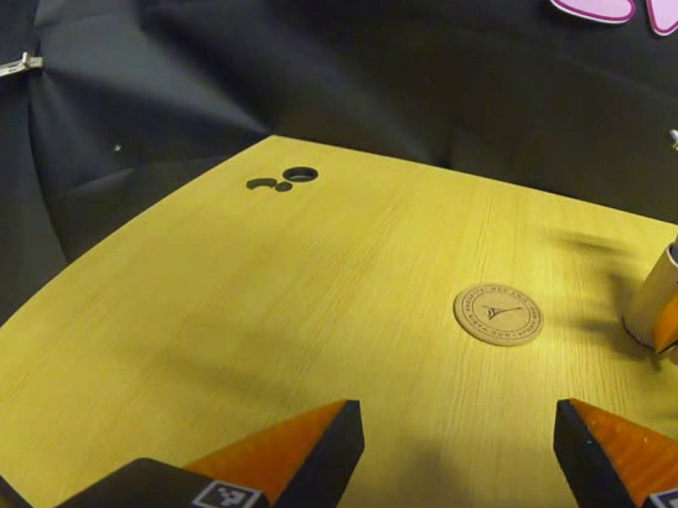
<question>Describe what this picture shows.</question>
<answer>A gripper with orange and black fingers is over a light wooden table holding a round coaster, with a partly visible cylindrical object at the right and a dark sheet behind.</answer>
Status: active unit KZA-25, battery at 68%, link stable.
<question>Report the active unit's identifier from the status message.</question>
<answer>KZA-25</answer>
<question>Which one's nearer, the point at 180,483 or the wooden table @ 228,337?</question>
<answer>point at 180,483</answer>
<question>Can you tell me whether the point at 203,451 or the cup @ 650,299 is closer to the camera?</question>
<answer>point at 203,451</answer>
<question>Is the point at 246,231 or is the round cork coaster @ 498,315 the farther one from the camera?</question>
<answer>point at 246,231</answer>
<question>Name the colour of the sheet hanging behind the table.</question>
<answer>Black</answer>
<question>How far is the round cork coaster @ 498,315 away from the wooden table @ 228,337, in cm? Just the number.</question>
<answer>24.8</answer>
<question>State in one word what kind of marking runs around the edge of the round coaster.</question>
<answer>Lettering</answer>
